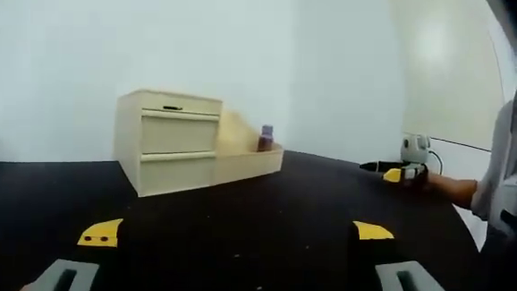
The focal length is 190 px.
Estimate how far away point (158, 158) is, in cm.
24.5
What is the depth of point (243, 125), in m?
0.553
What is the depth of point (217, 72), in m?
0.546
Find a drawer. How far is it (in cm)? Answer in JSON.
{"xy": [168, 131], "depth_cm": 25.4}
